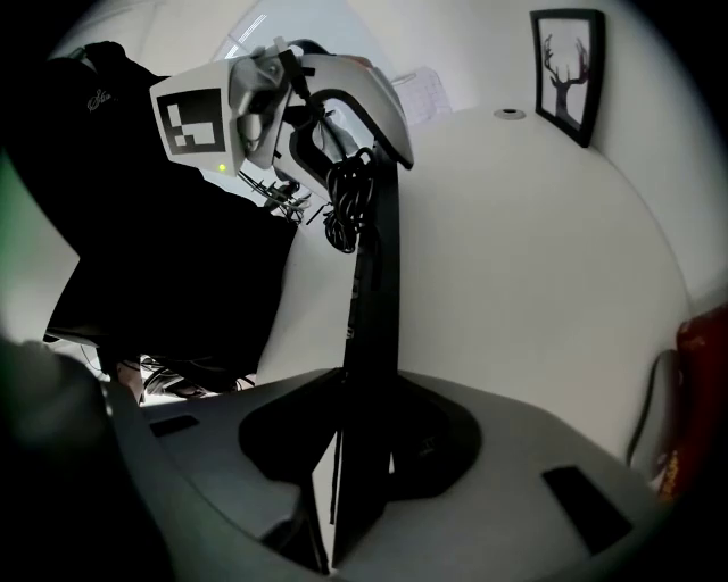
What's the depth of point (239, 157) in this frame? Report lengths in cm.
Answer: About 11.1 centimeters from the camera.
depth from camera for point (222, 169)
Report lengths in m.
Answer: Maybe 0.111 meters.
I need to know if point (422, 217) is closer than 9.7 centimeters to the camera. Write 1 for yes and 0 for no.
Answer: 0
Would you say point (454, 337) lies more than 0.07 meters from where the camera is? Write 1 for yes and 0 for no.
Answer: 1
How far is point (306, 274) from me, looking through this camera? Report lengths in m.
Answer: 0.301 meters, roughly.
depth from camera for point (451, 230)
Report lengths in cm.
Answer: About 18.1 centimeters.
